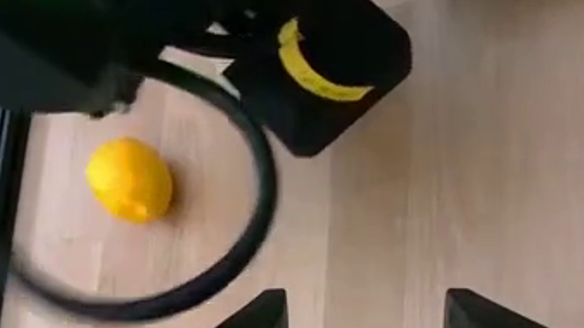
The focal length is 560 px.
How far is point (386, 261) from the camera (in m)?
0.305
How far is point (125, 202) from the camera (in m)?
0.357
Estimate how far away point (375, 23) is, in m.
0.207
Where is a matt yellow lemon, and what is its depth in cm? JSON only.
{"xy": [128, 175], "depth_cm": 35.6}
